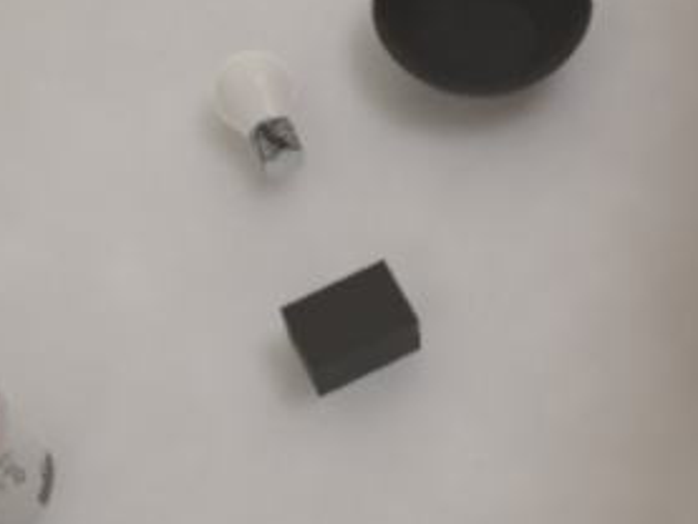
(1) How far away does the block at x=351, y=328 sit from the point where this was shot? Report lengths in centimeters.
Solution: Measured from the camera, the block at x=351, y=328 is 61.0 centimeters away.
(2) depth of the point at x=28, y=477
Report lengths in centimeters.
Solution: By my estimate, the point at x=28, y=477 is 58.5 centimeters from the camera.
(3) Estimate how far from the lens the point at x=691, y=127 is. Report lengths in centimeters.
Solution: Looking through the camera, the point at x=691, y=127 is about 69.3 centimeters away.
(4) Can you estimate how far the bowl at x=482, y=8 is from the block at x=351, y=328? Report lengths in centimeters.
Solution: distance from the block at x=351, y=328 to the bowl at x=482, y=8 is roughly 24.6 centimeters
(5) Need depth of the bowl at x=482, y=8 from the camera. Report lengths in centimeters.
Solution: Seen from the camera, the bowl at x=482, y=8 lies at a depth of 74.0 centimeters.
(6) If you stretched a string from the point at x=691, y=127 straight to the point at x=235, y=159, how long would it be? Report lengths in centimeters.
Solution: Measured in 3D, the distance from the point at x=691, y=127 to the point at x=235, y=159 is 26.7 centimeters.
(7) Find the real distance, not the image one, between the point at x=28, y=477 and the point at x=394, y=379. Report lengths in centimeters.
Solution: Straight-line distance, the point at x=28, y=477 to the point at x=394, y=379: 19.5 centimeters.
